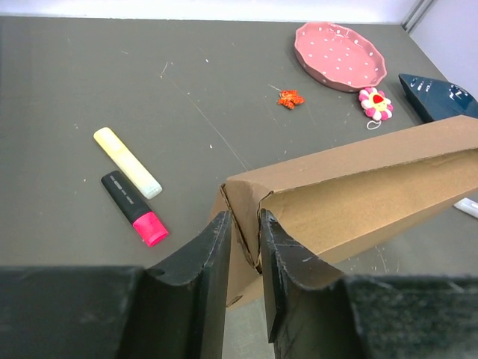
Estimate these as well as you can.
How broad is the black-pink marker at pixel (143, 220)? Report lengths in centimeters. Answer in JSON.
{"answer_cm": 2.6}

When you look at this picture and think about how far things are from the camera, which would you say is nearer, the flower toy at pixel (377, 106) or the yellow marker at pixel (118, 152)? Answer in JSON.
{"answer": "yellow marker"}

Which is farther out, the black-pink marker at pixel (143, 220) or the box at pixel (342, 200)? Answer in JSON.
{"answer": "black-pink marker"}

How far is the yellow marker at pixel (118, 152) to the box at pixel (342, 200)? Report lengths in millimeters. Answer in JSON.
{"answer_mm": 283}

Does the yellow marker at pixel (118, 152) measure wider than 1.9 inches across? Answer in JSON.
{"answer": false}

